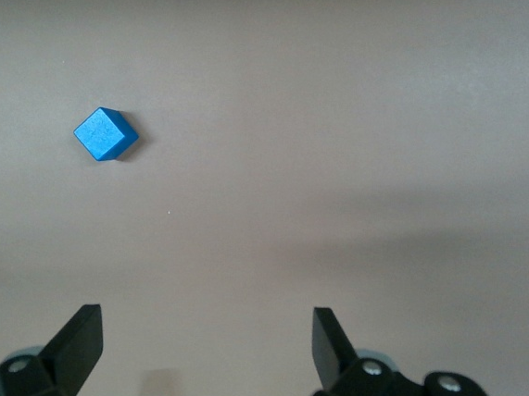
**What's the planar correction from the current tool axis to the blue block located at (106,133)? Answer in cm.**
left 14.3 / up 9.1

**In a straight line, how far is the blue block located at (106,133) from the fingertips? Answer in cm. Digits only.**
33.2

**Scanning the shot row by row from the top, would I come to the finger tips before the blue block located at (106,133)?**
no

